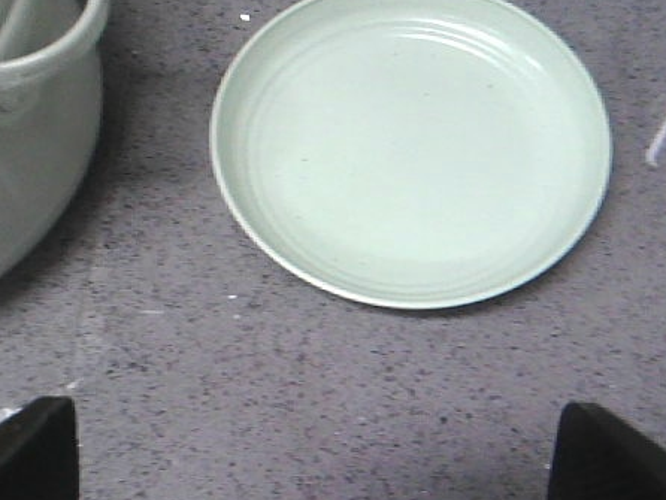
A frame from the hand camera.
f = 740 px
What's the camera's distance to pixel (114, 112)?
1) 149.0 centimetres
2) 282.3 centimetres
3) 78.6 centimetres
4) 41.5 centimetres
4
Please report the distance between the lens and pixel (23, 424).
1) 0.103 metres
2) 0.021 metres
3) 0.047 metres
1
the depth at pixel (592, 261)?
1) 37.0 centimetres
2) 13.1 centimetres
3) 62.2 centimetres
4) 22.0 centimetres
1
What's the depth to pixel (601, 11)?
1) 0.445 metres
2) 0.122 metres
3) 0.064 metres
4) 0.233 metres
1
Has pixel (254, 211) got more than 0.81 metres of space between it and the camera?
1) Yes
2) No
2
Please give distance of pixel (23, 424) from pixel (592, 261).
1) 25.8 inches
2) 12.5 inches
2
